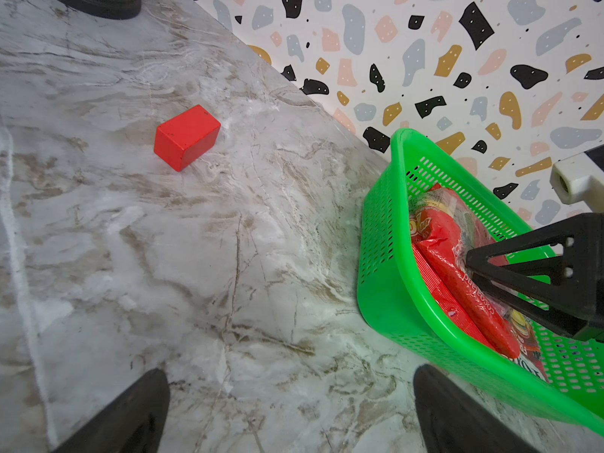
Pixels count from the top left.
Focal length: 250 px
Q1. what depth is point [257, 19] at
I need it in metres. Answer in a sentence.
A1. Point [257, 19] sits about 0.400 m away.

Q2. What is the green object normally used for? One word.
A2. Storage

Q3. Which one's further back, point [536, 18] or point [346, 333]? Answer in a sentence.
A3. I'd go with point [536, 18].

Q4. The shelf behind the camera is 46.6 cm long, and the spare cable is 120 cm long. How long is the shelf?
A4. 46.6 cm

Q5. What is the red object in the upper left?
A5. A small rectangular block

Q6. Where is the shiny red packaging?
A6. The shiny red packaging is in the green basket.

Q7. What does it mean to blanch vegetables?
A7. Boil briefly, then cool quickly

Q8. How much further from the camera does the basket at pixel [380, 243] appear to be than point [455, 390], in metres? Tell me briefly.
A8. Approximately 0.172 m.

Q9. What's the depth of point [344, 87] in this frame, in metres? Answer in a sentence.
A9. That's 0.444 m.

